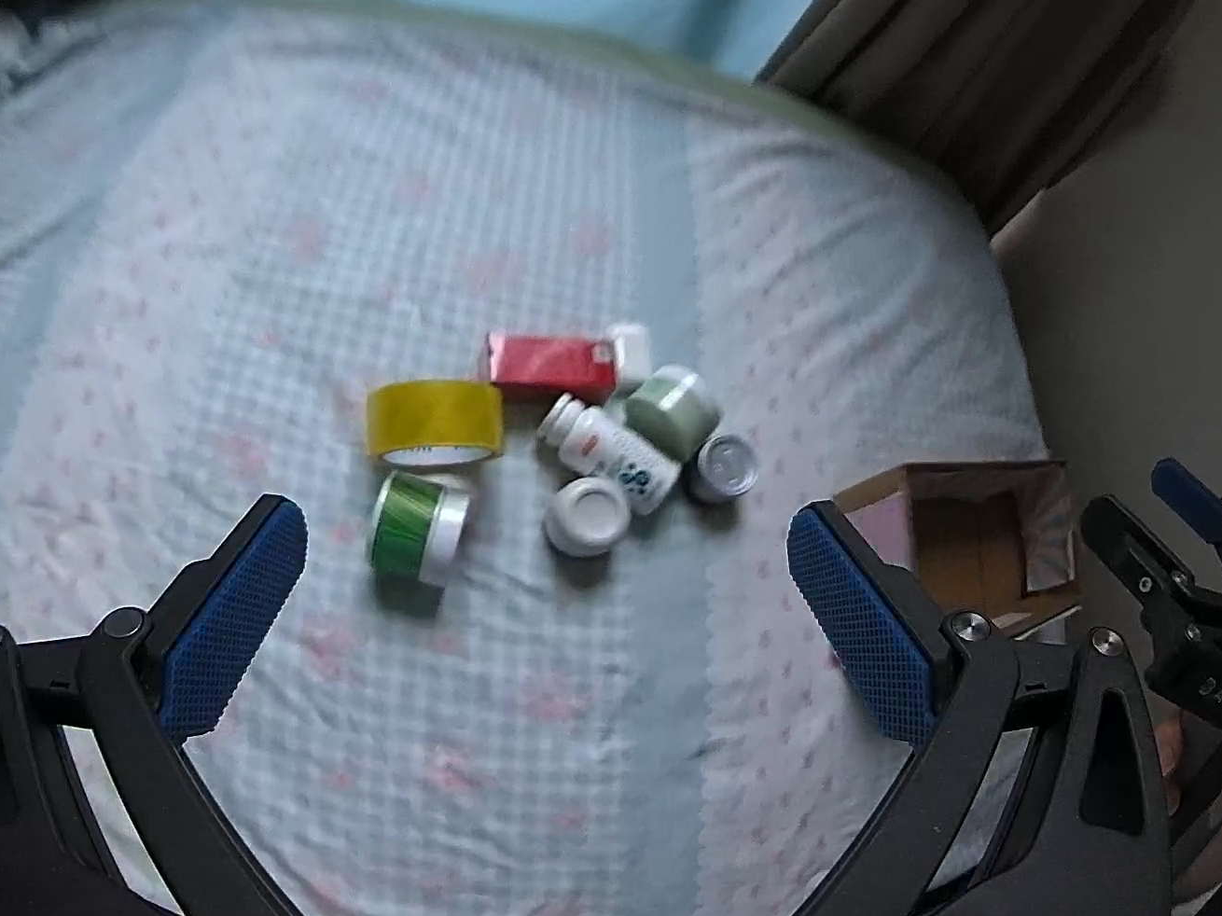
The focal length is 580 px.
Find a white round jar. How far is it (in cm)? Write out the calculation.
Location: (586, 515)
Endpoints: (545, 532), (626, 504)
Size in the image = sqrt((626 - 545)^2 + (532 - 504)^2) = 86 px
Actual size ≈ 6.4 cm
Distance from the camera = focal length * actual size / size in the image = 580 * 6.4 / 86 = 43.2 cm
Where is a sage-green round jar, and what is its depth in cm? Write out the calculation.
Location: (672, 409)
Endpoints: (642, 383), (707, 438)
Size in the image = sqrt((707 - 642)^2 + (438 - 383)^2) = 85 px
Actual size ≈ 6.9 cm
Distance from the camera = focal length * actual size / size in the image = 580 * 6.9 / 85 = 47.1 cm
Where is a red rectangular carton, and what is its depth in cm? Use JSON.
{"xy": [549, 365], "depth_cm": 45.3}
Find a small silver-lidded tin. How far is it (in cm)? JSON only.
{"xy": [726, 465], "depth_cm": 45.5}
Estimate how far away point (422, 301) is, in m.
0.487
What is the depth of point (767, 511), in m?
0.470
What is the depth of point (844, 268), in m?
0.622
